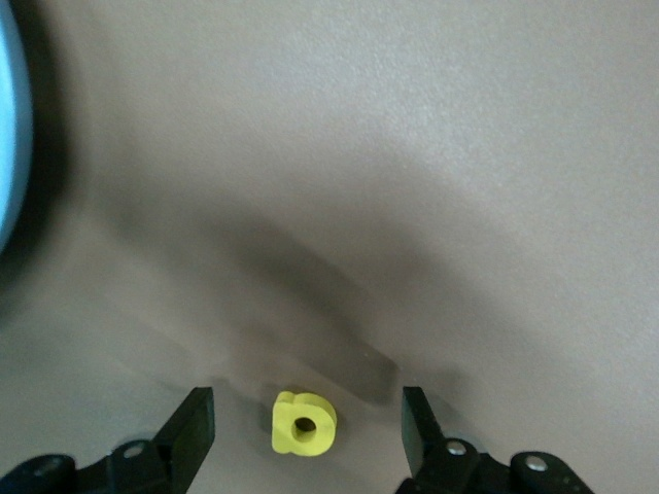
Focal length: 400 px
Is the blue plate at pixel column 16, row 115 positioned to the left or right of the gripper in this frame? Left
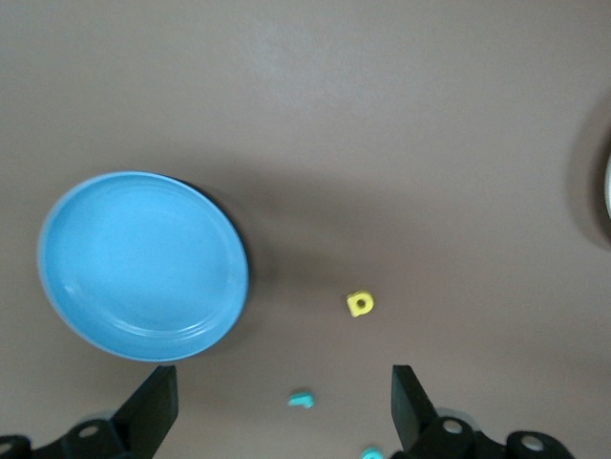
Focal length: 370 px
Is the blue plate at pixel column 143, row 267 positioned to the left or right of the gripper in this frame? Left
